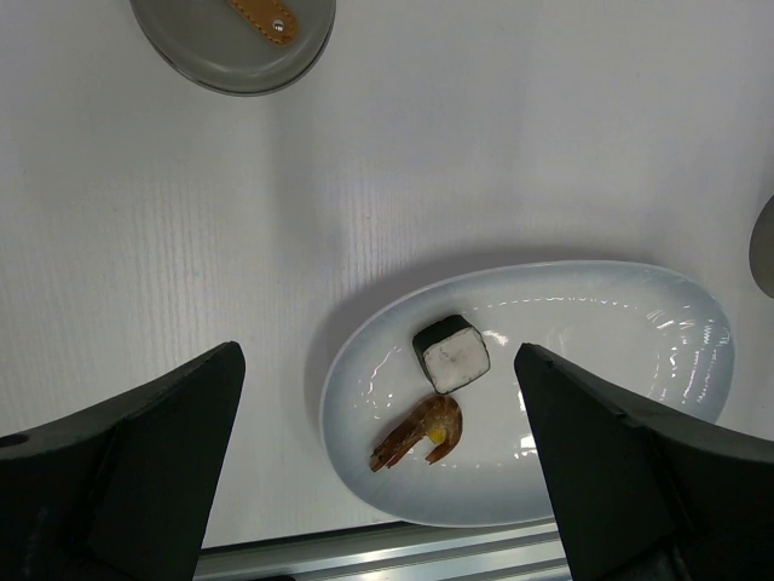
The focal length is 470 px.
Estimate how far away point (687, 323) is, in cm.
35.8
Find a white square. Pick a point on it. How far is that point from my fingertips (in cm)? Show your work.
Where the fingertips would meet: pixel (382, 356), depth ~ 14.9 cm
White square: pixel (457, 357), depth ~ 30.5 cm
Forward = object depth - fingertip depth = 30.5 - 14.9 = 15.6 cm
Right of the fingertips ~ 4.6 cm
Down from the fingertips ~ 2.1 cm
Straight-line distance = sqrt(forward**2 + right**2 + down**2) = sqrt(15.6**2 + 4.6**2 + 2.1**2) = 16.4 cm
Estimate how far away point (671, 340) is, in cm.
36.8
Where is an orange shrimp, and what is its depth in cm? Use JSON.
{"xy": [420, 432], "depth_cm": 32.7}
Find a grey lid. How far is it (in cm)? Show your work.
Position in the image: (206, 49)
Edges: (154, 47), (324, 47)
Size in the image = 324 - 154 = 170 px
Real size ~ 9.0 cm
Depth = focal length * real size / size in the image = 470 * 9.0 / 170 = 24.9 cm
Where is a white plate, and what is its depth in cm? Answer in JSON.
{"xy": [605, 315], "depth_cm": 35.3}
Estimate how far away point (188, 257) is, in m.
0.283
